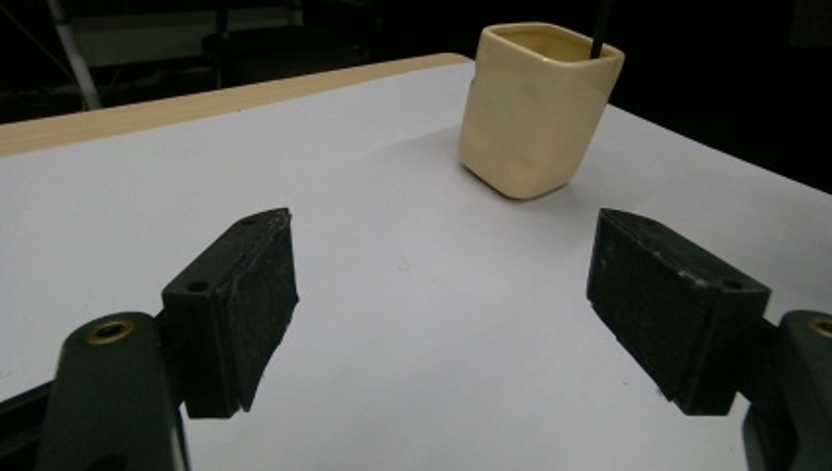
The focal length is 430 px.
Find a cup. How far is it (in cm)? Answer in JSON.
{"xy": [534, 108], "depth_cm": 28.8}
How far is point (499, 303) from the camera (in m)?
0.257
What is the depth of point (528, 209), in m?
0.335
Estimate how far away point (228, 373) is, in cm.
7.2
